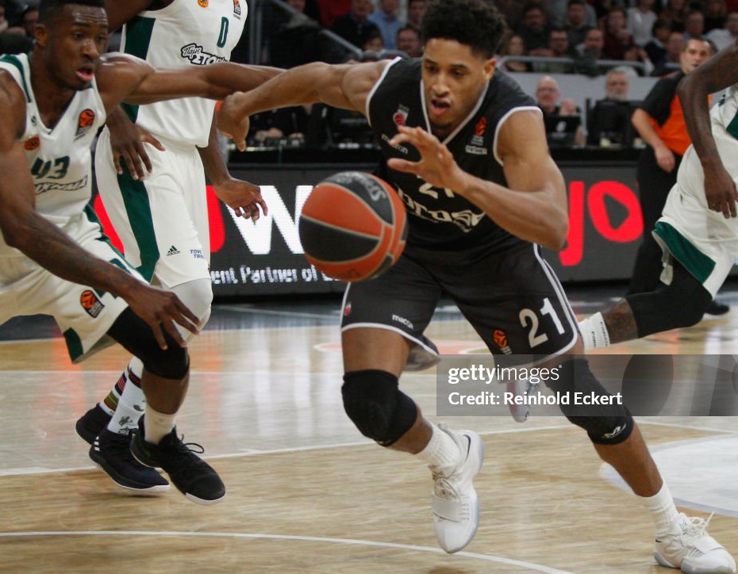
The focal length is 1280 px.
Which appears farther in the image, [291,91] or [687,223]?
[687,223]

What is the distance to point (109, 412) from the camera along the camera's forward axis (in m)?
5.82

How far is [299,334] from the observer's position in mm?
9865

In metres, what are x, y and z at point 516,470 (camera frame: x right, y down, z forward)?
(0.65, 0.81, 5.69)

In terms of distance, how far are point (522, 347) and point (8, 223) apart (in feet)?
5.93

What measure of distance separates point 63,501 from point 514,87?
7.94 feet

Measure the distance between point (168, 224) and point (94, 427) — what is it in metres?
1.06

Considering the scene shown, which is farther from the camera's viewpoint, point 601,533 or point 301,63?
point 301,63

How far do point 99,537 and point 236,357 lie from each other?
420 cm

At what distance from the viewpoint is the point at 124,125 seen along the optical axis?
5.34 meters

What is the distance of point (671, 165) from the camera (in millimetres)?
9728

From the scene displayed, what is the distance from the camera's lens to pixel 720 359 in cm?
875

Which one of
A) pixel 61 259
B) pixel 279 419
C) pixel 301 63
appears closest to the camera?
pixel 61 259

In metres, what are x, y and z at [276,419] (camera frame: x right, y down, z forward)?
(-0.49, 0.70, 6.79)

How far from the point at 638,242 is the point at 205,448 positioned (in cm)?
805

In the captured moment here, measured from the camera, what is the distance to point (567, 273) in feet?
42.4

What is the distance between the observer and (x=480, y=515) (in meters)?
4.85

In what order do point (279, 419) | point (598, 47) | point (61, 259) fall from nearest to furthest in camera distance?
point (61, 259) < point (279, 419) < point (598, 47)

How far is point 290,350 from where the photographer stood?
9.13m

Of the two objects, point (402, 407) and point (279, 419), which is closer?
point (402, 407)

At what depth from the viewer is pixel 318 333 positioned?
9960 mm

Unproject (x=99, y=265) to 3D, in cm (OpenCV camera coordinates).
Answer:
(-89, -7, 424)

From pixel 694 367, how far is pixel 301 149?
183 inches
